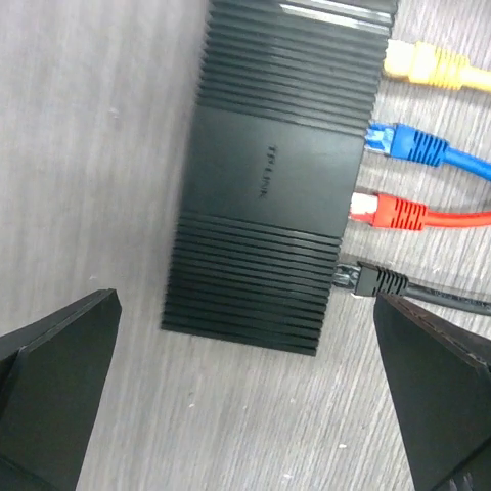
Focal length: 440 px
Q: Is the black plug at (377, 279) rightward of where the gripper currently is?
A: Yes B: No
A: A
Q: In this image, how far are the gripper's fingertips from the switch at (269, 174)?
A: 101 mm B: 48 mm
A: B
Q: Along the gripper's pointing direction, would the black plug at (377, 279) lie beyond a 11 mm advance?
A: No B: Yes
A: B
